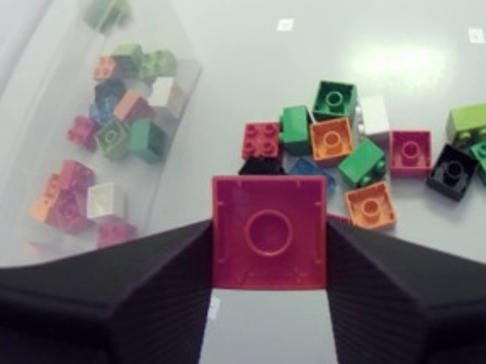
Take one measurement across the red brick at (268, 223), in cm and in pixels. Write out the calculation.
Physical size ≈ 3.3 cm
Edge pixels: (268, 176), (268, 290)
Size in the image = 290 - 176 = 114 px
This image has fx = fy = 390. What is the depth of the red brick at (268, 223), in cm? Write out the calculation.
Distance from the camera = focal length × physical size / size in the image = 390 × 3.3 / 114 = 11.3 cm
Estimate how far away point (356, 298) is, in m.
0.074
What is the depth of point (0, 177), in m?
0.176
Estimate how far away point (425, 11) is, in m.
0.352
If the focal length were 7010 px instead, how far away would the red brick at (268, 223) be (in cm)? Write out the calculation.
Distance from the camera = focal length × physical size / size in the image = 7010 × 3.3 / 114 = 202.9 cm
